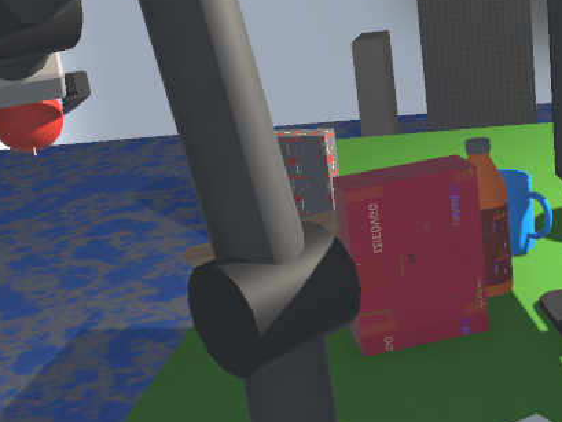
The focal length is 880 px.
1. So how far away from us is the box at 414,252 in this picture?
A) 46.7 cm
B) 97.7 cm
B)
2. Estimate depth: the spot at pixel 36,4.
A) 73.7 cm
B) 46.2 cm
A)
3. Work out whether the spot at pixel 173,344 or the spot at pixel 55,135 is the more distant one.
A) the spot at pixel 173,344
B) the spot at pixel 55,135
A)
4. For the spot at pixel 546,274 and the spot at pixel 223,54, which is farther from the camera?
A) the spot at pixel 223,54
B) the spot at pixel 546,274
B)
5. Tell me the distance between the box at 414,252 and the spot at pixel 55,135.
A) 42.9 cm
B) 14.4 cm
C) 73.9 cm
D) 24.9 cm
A)
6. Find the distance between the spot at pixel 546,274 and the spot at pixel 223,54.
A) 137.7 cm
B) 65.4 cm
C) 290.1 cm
B)
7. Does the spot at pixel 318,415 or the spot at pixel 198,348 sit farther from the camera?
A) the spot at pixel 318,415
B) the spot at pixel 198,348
B)
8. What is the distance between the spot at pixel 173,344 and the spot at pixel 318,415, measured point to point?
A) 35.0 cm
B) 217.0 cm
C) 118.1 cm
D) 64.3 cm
B)
